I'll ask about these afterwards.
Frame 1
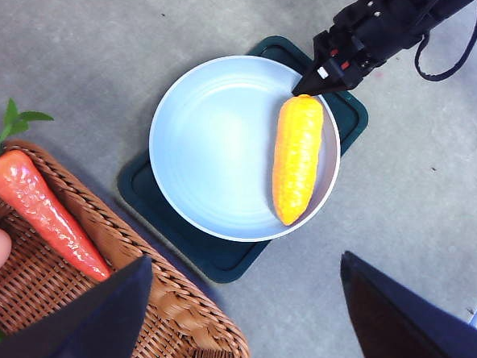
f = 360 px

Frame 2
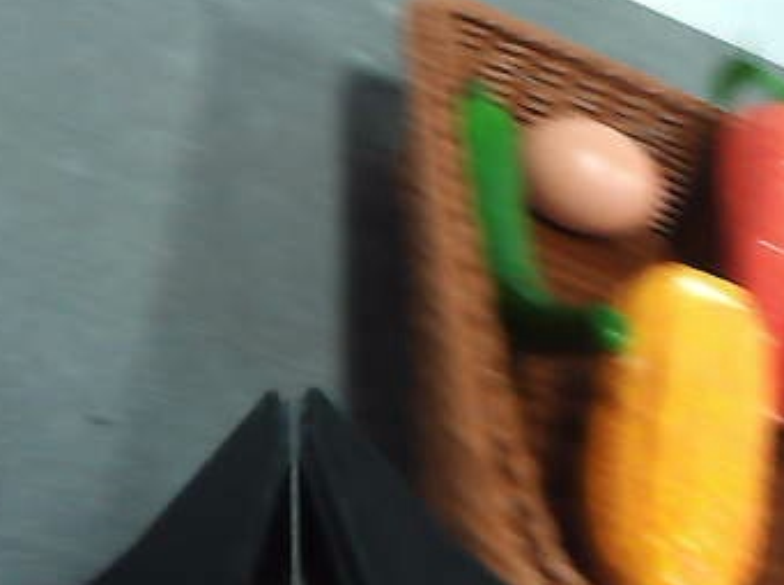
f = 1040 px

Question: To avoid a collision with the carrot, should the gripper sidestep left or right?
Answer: Left.

